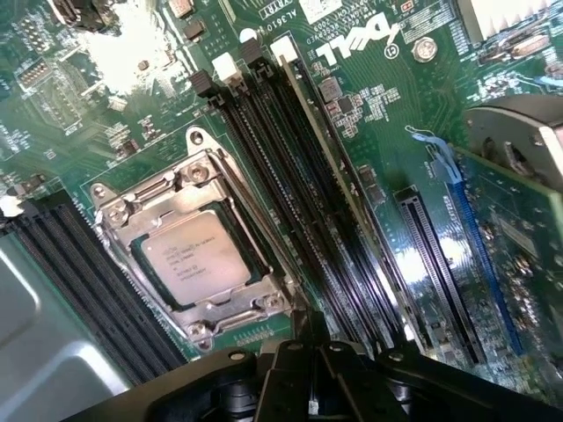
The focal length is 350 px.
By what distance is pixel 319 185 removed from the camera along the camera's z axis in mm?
142

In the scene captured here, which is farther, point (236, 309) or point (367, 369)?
point (236, 309)

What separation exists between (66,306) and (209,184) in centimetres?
12.1

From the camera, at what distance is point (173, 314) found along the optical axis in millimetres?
174

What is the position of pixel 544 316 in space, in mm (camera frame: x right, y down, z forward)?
(78, 30, 102)

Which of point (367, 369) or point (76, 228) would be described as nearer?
point (367, 369)

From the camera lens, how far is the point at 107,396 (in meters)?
0.199

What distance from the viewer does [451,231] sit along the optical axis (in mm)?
147

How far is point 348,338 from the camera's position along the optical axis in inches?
6.64

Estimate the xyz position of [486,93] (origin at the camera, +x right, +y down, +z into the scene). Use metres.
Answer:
(0.076, -0.045, 0.127)

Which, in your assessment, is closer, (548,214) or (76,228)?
(548,214)

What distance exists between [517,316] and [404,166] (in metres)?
0.071

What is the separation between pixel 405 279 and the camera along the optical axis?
15.8 centimetres

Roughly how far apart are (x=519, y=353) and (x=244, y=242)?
134 mm

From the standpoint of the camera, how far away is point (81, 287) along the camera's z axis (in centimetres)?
17.8

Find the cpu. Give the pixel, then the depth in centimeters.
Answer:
(196, 259), 15.8 centimeters

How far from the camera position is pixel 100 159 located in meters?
0.156

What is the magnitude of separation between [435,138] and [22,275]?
206 millimetres
